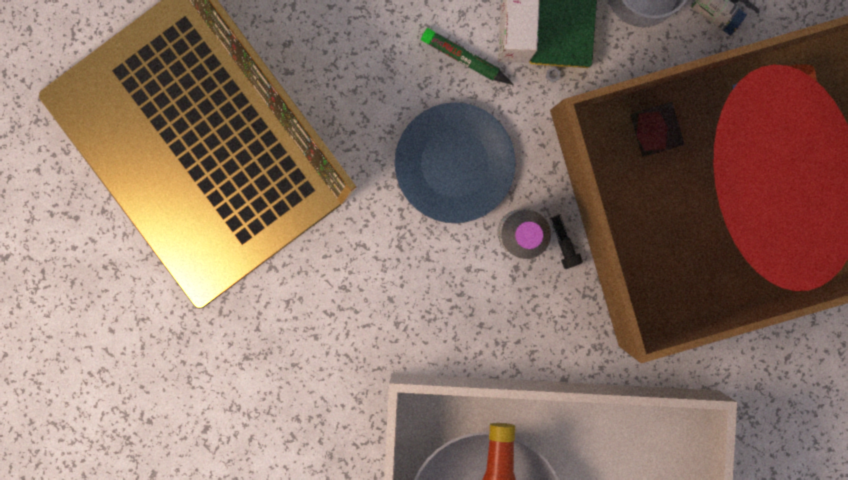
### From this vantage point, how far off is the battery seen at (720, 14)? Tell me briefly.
Maybe 2.03 meters.

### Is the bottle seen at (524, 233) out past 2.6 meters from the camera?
No

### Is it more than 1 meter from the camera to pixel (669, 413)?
Yes

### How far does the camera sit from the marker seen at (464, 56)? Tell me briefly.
Estimated at 2.05 meters.

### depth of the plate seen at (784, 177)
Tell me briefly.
The camera is 1.86 meters from the plate seen at (784, 177).

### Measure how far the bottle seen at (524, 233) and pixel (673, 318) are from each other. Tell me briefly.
Straight line: 0.28 meters.

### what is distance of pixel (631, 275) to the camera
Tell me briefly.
Close to 2.07 meters.

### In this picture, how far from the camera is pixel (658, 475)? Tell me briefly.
Maybe 2.07 meters.

